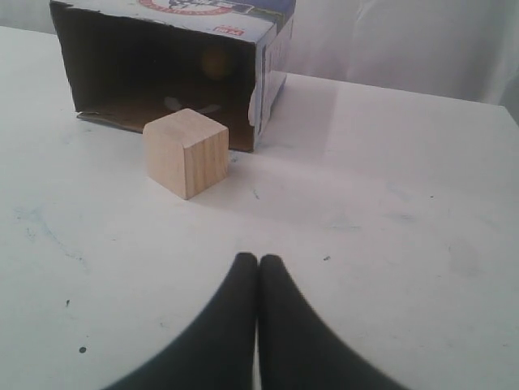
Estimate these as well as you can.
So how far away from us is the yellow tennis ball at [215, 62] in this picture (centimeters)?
approximately 62.6 cm
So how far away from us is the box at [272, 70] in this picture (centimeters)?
approximately 50.6 cm
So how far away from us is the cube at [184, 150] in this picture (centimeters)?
approximately 36.5 cm
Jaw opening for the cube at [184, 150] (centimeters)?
approximately 8.4 cm
